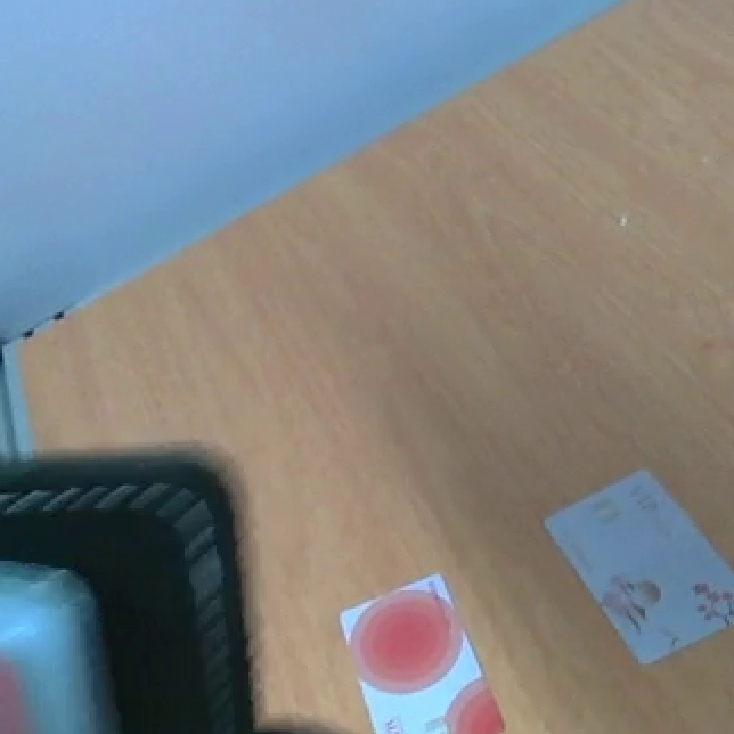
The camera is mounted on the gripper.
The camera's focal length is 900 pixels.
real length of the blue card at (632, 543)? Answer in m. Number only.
0.082
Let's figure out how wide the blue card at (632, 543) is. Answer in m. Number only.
0.053
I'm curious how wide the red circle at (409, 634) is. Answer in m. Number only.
0.051
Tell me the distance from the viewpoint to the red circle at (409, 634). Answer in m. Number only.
0.424
